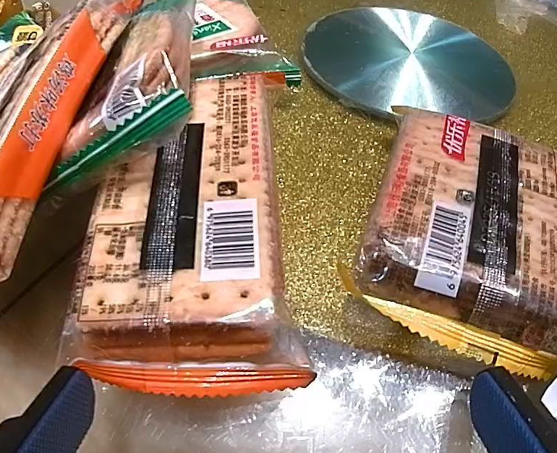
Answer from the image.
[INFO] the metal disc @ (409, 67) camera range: 21.3 centimeters
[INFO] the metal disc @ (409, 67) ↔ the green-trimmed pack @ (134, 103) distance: 15.2 centimeters
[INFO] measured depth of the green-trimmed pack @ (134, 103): 11.7 centimeters
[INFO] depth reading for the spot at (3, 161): 10.3 centimeters
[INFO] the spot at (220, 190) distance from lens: 12.7 centimeters
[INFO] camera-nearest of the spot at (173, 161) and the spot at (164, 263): The spot at (164, 263)
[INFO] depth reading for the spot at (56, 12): 20.5 centimeters
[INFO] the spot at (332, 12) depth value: 25.8 centimeters
